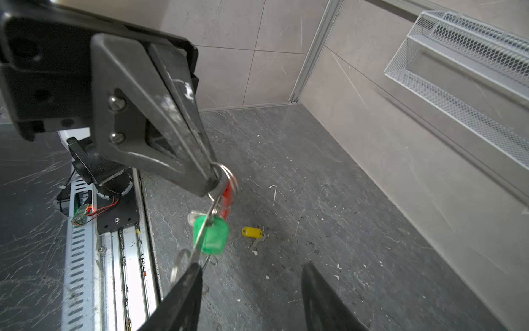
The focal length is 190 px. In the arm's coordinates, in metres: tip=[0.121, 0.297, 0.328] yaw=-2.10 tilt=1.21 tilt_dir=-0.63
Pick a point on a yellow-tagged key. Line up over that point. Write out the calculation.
Yellow-tagged key: at (252, 232)
Spot straight below the gripper: (206, 323)
Offset right in the image ≈ 0.082 m
Offset up in the image ≈ 0.158 m
Image right, in the arm's axes = (cos(yaw), sin(yaw)) = (cos(-2.10), sin(-2.10)) = (-0.505, -0.863)
Image up, in the arm's axes = (-sin(yaw), cos(yaw)) = (0.863, -0.505)
Move = offset right * image right + offset up * image up = 0.082 * (-0.505, -0.863) + 0.158 * (0.863, -0.505) = (0.095, -0.151) m
Goal = tip + move = (0.121, 0.297) + (0.095, -0.151) = (0.216, 0.146) m
Distance to move = sqrt(0.095^2 + (-0.151)^2) = 0.178 m
Lined up already (within 0.02 m)? 0.178 >= 0.02, so no
